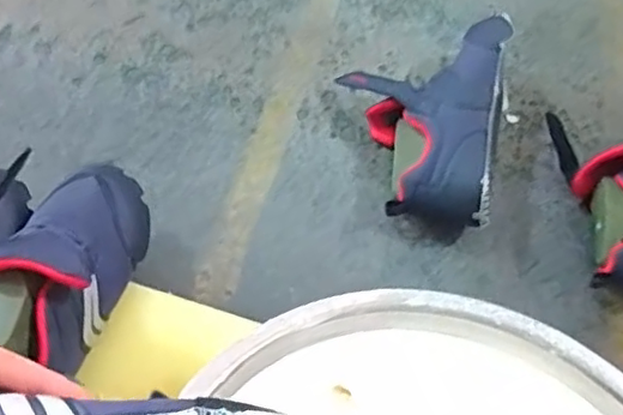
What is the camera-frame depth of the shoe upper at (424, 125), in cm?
69.6
